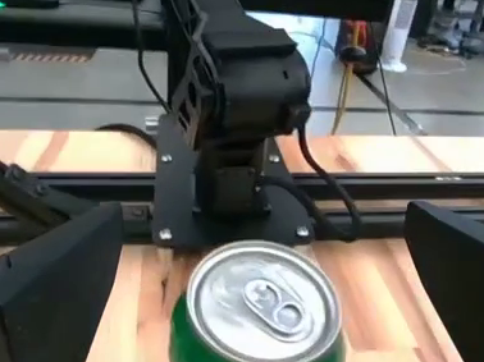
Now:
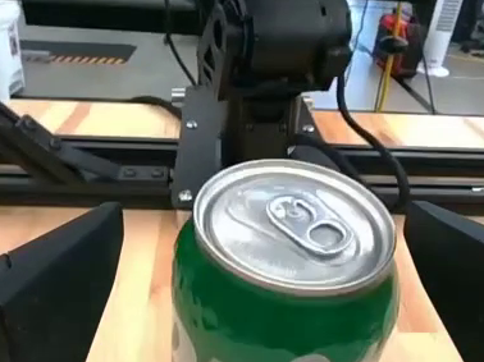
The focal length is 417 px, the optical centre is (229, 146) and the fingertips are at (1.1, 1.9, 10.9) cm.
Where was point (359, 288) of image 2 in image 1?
out of view
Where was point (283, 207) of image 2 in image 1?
[256, 291]
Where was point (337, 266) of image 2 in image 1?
[296, 343]
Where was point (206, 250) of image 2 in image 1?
[197, 333]
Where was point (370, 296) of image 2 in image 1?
out of view
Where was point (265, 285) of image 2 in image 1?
out of view
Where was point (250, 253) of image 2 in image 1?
[230, 334]
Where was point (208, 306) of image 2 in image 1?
out of view
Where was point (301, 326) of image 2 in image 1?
out of view
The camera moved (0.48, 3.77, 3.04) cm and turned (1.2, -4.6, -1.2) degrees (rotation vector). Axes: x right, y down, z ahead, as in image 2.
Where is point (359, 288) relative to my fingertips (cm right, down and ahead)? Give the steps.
Same point in image 1: out of view, so can't triangulate
Depth by eye: about 9.6 cm
Right of the camera = (x - centre x) * depth / focal length = (359 - 229) * 9.6 / 417 = 3.0 cm
Down from the camera = (y - centre y) * depth / focal length = (288 - 146) * 9.6 / 417 = 3.3 cm
From the fingertips = (right, down, depth) - fingertips = (3.0, 3.3, 9.6) - (1.1, 1.9, 10.9) = (1.9, 1.4, -1.3) cm
Would the fingertips close on that exact spot? yes
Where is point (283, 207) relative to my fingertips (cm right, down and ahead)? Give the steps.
Same point in image 1: (256, 291)
Lens distortion: small
Corrected for the turn = (256, 291) rotated by (-1.2, 4.6, 1.2) degrees = (287, 303)
Shift in y = 303 - 207 = 96 px
Pixels from centre = 303 - 146 = 157 px
Depth = (focal length * move down - pixels from centre * move ahead) / shift = (417 * 3.77 - 157 * 3.04) / 96 = (1572.09 - 477.28) / 96 = 1094.81 / 96 = 11.4 cm
Right of the camera = (x - centre x) * depth / focal length = (283 - 229) * 11.4 / 417 = 1.5 cm
Down from the camera = (y - centre y) * depth / focal length = (207 - 146) * 11.4 / 417 = 1.7 cm
From the fingertips = (right, down, depth) - fingertips = (1.5, 1.7, 11.4) - (1.1, 1.9, 10.9) = (0.4, -0.2, 0.5) cm
Would the fingertips close on that exact spot? maybe
